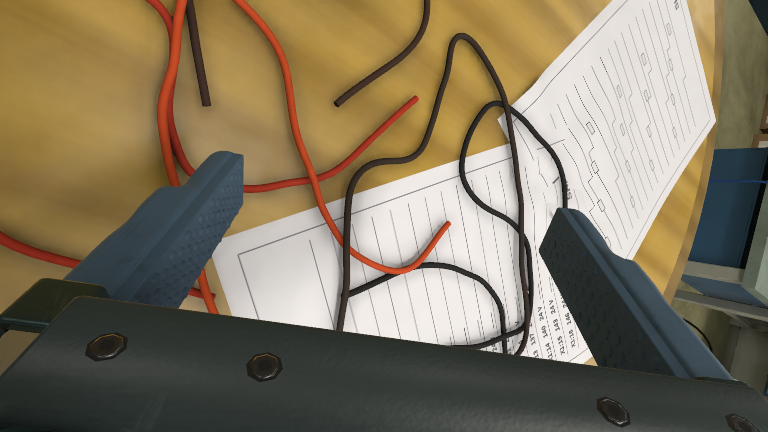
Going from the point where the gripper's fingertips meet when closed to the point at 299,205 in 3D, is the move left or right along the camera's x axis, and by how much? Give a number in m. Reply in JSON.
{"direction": "left", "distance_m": 0.052}

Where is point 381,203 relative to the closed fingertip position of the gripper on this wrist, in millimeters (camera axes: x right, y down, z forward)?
(-7, -4, 107)

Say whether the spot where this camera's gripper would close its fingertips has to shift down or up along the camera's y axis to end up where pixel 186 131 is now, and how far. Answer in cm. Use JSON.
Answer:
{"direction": "up", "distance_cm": 3.6}

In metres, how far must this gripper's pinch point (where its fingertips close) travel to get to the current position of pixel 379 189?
0.106

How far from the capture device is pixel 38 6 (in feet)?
0.548

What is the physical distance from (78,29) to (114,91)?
2.6cm

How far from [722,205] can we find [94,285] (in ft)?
6.448

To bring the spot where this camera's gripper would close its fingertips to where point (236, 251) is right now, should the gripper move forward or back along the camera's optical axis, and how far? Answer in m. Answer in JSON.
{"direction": "forward", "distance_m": 0.063}

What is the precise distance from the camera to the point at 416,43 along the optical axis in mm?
258

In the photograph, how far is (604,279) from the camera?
118mm

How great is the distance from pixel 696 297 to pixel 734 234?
0.700 m

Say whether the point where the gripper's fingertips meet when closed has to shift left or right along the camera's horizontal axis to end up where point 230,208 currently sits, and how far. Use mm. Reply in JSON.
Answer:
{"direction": "left", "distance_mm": 56}

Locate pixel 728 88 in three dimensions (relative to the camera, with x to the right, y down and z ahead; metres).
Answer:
(2.492, -0.922, 3.057)

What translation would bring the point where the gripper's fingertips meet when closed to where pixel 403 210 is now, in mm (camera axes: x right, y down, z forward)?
(7, 0, 116)

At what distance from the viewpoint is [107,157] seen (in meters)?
0.183

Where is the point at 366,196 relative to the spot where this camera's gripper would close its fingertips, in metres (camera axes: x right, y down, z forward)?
(-0.016, -0.008, 0.101)

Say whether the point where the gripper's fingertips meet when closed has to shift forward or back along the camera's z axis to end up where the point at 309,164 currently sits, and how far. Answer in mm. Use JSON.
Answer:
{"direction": "forward", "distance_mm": 72}

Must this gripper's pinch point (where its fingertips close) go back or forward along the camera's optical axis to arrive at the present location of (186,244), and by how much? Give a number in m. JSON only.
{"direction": "back", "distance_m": 0.048}

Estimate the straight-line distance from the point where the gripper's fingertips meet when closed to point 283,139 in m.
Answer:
0.099

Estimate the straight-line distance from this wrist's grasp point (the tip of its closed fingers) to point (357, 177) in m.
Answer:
0.093
